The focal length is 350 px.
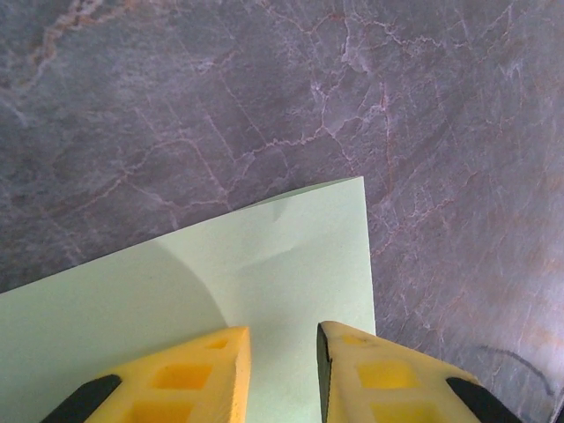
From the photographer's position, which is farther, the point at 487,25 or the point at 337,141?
the point at 487,25

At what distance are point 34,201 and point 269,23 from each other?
70mm

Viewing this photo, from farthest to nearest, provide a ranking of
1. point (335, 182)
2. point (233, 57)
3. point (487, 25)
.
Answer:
point (487, 25) > point (335, 182) > point (233, 57)

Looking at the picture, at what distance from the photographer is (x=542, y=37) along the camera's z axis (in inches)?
8.66

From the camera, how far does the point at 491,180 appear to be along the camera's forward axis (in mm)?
192

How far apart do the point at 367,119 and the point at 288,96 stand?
3.6 cm

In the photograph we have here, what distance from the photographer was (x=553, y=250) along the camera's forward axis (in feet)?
0.947

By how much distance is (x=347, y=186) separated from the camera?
4.47 inches

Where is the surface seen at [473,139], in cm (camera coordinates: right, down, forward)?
(9.9, -3.7, 17.3)

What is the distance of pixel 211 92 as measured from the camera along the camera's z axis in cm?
8.3

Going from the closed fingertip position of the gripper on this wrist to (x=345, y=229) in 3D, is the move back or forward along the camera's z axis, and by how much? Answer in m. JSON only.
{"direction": "forward", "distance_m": 0.020}

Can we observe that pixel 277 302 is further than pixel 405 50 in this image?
No

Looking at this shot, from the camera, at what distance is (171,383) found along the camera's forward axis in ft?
0.240

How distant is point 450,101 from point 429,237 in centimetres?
6.2

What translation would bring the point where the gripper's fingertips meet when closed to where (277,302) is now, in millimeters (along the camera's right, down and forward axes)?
(-1, -9, 6)

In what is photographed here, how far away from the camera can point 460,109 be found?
16.1 cm

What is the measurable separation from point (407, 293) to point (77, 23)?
144 millimetres

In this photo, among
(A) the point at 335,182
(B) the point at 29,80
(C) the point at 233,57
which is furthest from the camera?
(A) the point at 335,182

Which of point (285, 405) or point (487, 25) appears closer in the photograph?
point (285, 405)

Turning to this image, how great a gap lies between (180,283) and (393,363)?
0.050m

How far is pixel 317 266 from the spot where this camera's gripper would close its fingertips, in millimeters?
25

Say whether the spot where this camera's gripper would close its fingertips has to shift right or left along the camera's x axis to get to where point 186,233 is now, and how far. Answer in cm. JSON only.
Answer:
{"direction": "left", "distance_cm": 2.3}

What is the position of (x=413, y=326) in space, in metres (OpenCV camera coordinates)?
(0.061, 0.051, 0.154)

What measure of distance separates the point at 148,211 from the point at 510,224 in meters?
0.226

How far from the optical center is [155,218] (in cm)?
7.8

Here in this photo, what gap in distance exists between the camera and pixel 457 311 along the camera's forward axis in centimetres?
18.1

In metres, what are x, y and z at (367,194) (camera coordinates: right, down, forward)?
(0.032, -0.006, 0.124)
